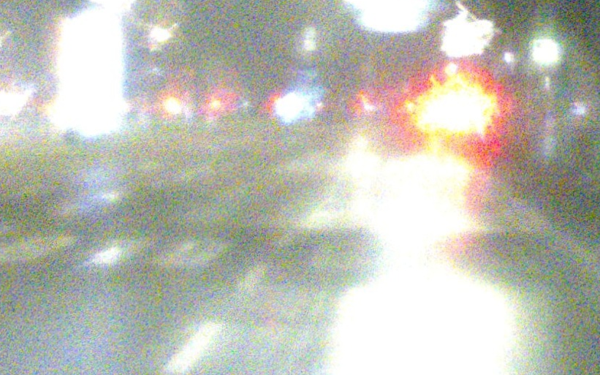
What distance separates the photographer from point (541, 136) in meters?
42.7

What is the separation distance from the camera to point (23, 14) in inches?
1700

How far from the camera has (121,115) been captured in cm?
7763

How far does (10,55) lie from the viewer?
43358 mm

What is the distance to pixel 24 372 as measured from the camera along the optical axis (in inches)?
1706

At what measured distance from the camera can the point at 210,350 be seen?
49.9 feet
